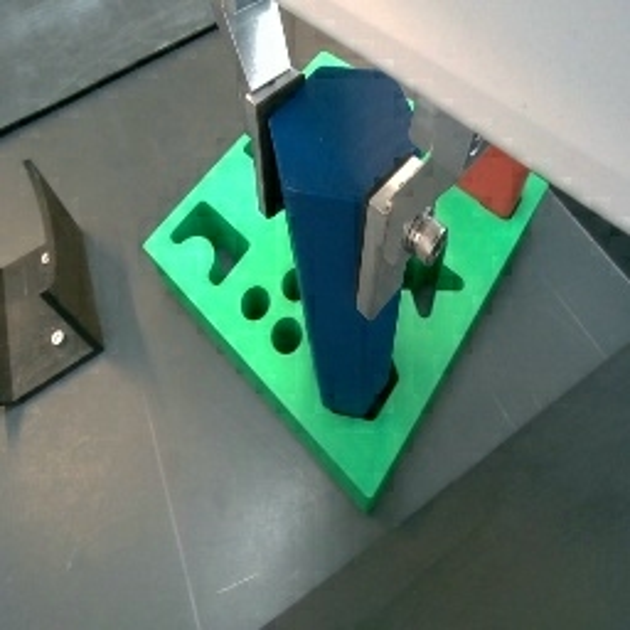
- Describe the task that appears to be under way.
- The gripper seems to be fitting a blue block into a matching hole in a green board.
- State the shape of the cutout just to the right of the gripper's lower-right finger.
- The cutout looks like a star.
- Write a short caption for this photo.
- Gripper holding a blue block over a green board
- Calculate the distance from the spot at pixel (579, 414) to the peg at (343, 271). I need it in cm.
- 21.6 cm.
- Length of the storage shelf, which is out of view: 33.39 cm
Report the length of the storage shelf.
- The storage shelf is 33.39 cm long.
